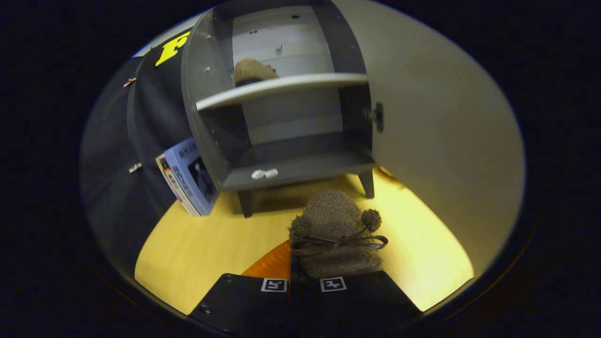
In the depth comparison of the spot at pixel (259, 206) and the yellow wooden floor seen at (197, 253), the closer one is the yellow wooden floor seen at (197, 253).
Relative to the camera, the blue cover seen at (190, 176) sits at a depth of 35.6 centimetres.
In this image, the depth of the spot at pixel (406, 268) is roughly 17.3 centimetres.
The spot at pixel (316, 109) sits 51.3 centimetres from the camera.
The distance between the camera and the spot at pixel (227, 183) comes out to 32.8 centimetres.
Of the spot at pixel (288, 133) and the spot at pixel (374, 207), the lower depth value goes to the spot at pixel (374, 207).
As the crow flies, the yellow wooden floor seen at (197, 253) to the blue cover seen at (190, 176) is 24.7 centimetres.
